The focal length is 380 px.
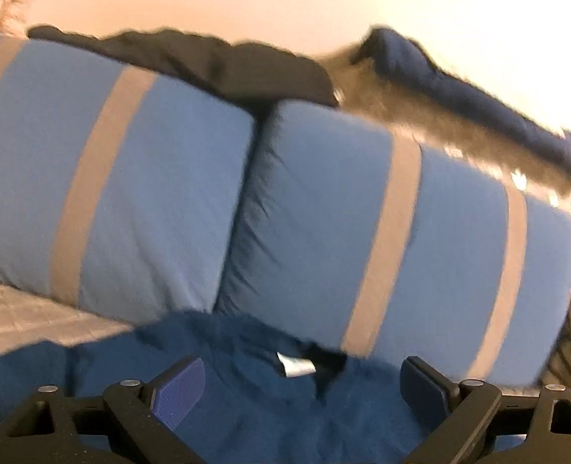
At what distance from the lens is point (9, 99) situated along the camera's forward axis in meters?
0.355

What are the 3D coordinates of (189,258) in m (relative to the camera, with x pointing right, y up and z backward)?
(-0.113, -0.030, -0.428)

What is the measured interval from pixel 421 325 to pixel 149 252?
0.360 metres

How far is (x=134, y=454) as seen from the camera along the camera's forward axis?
0.066 meters

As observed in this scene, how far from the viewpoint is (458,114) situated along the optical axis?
21.82 inches

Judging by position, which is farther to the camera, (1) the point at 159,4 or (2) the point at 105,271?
(1) the point at 159,4

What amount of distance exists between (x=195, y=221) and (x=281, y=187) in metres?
0.110

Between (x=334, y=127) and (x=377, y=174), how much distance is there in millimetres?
83

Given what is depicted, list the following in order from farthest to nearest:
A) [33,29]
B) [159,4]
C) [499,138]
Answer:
[159,4], [499,138], [33,29]

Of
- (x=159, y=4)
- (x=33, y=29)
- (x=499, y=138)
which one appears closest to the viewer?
(x=33, y=29)

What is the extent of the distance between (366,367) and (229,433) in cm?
20.5

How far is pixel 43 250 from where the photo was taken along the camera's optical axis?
38.2 cm

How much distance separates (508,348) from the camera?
0.493 meters

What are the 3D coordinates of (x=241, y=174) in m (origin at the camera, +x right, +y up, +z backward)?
(-0.056, 0.073, -0.473)

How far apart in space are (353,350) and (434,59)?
0.442m

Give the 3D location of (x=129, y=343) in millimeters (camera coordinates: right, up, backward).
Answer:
(-171, -116, -367)

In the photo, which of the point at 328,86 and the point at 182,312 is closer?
the point at 182,312

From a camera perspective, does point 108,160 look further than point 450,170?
No

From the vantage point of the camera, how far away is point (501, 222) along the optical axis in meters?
0.491

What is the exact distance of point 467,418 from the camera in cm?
7.1

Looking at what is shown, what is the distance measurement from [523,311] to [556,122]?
14.81 inches

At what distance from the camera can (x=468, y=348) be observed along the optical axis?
0.483 metres

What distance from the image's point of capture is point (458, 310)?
1.558 feet
